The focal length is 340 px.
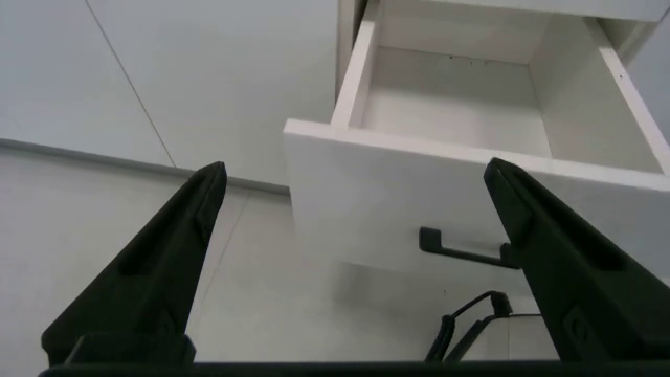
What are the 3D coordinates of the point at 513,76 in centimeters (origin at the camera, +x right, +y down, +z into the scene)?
(32.4, -20.8, 61.7)

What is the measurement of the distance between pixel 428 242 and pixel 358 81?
0.638 feet

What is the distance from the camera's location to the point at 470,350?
674 mm

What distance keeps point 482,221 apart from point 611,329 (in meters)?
0.267

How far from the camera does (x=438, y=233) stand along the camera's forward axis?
1.153 ft

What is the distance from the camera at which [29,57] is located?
0.647m

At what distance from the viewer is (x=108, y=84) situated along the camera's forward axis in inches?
25.85

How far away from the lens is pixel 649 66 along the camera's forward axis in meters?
0.437

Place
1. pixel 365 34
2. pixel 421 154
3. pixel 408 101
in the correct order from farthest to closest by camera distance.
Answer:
pixel 408 101, pixel 365 34, pixel 421 154

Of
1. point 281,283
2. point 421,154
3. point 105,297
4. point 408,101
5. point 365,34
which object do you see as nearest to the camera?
point 105,297

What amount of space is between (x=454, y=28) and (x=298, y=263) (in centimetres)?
56.8

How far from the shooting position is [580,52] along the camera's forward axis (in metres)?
0.473

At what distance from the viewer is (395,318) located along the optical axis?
0.713 metres

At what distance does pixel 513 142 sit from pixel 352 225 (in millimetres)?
320

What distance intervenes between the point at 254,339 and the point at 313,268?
19.0 centimetres

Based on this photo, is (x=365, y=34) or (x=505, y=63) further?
(x=505, y=63)

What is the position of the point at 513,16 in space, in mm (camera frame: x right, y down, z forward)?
(298, -293, 567)

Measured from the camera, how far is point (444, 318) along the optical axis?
70.0 centimetres

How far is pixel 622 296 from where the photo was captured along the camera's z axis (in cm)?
7.5

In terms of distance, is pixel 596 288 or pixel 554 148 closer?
pixel 596 288

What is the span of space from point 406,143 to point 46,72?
0.763 metres

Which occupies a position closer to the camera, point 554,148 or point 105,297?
point 105,297

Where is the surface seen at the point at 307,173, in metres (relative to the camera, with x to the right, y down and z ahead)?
(-0.025, -0.017, 0.315)
